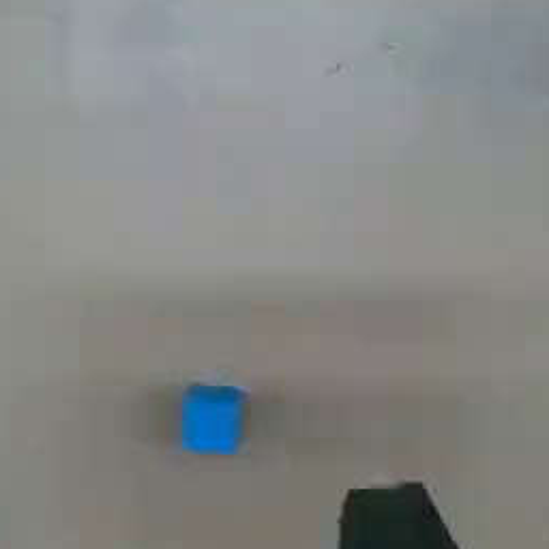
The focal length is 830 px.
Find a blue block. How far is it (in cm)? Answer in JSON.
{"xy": [213, 408], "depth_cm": 54.3}
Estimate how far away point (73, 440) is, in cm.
59.0
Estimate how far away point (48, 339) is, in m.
0.582
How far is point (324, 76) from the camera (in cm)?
55.3
